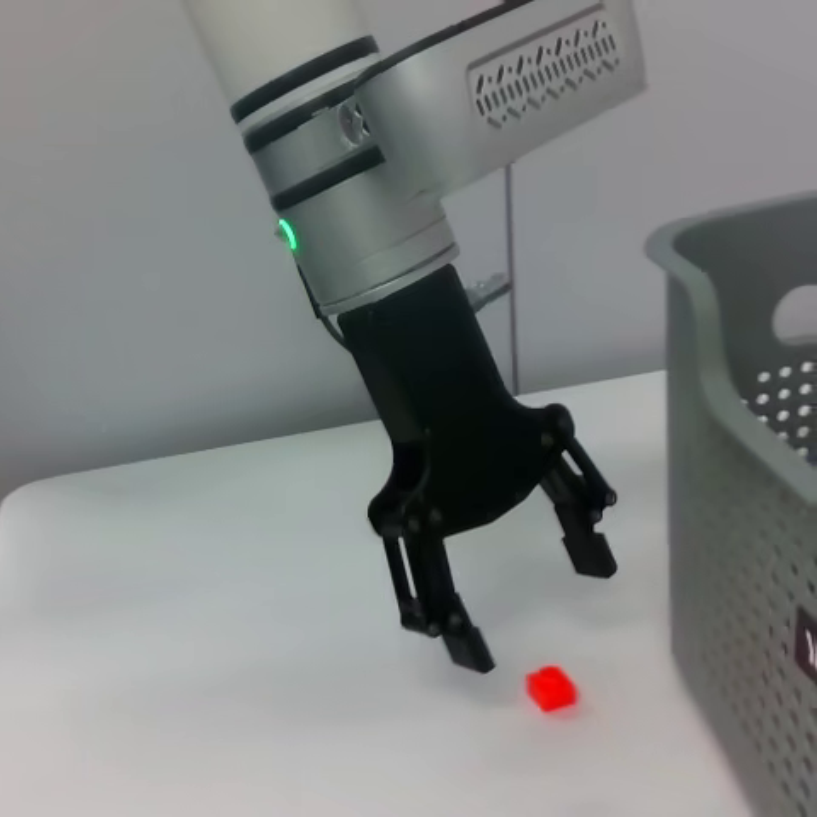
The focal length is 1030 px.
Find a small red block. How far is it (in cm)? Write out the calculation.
Location: (552, 690)
Edges: (534, 698), (570, 680)
Size in the image = √((570 − 534)² + (698 − 680)²) = 40 px
True size ≈ 1.8 cm
Distance from the camera = focal length × true size / size in the image = 1030 × 1.8 / 40 = 46.4 cm
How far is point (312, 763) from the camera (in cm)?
43.7
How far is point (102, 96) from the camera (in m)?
0.645
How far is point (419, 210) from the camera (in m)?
0.364
